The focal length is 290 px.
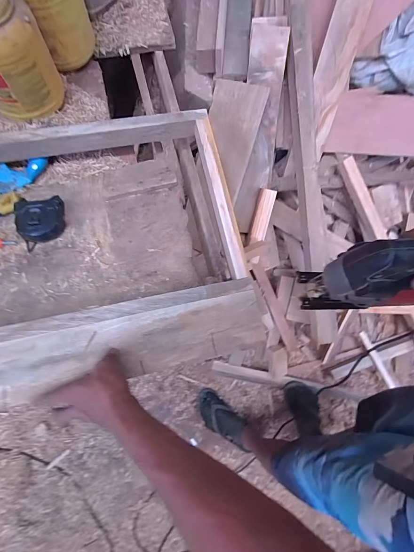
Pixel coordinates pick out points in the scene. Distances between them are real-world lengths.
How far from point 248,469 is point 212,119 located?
125.0 cm

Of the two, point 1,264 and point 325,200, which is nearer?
point 1,264

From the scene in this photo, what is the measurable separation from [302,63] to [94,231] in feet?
2.649

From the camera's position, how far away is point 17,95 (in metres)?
0.581

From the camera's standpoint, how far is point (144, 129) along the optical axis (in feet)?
1.970

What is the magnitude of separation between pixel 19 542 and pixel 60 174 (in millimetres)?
1266

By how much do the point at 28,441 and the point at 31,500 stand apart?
19.6 cm

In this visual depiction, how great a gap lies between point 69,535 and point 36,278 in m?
1.046

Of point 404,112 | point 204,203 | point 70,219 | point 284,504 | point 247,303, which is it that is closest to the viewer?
point 247,303

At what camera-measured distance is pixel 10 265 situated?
556 mm

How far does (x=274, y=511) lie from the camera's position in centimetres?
26.0

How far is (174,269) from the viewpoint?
579mm

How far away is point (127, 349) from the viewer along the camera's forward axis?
49.2 cm

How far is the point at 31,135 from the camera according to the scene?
1.828 ft

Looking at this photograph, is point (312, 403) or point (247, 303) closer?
point (247, 303)

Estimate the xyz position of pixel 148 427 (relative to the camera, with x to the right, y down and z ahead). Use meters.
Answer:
(-0.067, 0.175, 0.337)

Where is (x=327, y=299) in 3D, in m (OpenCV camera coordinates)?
(0.199, 0.039, 0.483)

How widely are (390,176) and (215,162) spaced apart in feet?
2.616

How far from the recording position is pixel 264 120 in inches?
35.86

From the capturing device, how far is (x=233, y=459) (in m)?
1.115

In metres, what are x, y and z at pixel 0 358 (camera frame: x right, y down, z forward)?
(-0.332, 0.132, 0.469)

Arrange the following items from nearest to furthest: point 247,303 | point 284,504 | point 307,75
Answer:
point 247,303, point 307,75, point 284,504

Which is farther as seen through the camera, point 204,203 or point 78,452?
point 78,452
